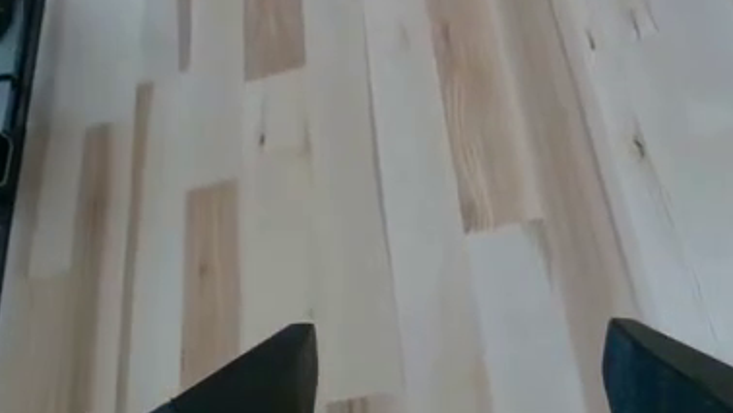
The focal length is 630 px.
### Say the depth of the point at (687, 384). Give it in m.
About 0.076 m from the camera.

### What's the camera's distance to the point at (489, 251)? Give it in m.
It's roughly 0.338 m from the lens.

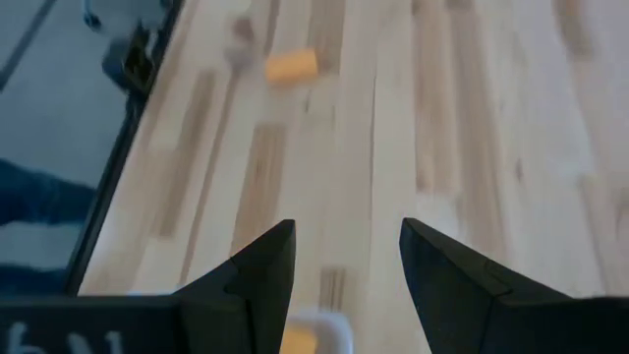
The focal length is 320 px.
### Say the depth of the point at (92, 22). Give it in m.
About 1.697 m from the camera.

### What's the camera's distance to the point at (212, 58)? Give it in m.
It's roughly 0.408 m from the lens.

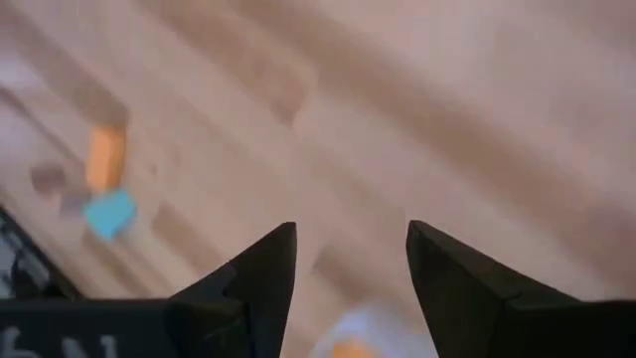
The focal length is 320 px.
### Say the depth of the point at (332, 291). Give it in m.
About 0.262 m from the camera.

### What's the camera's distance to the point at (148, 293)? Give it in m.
It's roughly 0.341 m from the lens.

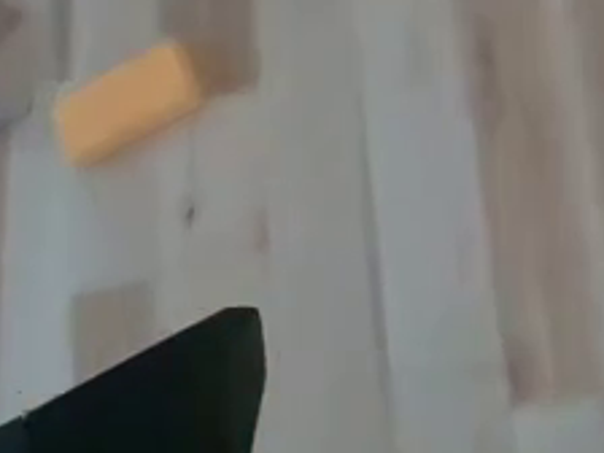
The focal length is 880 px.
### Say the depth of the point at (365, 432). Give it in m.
About 0.326 m from the camera.

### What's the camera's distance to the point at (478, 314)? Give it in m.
It's roughly 0.321 m from the lens.

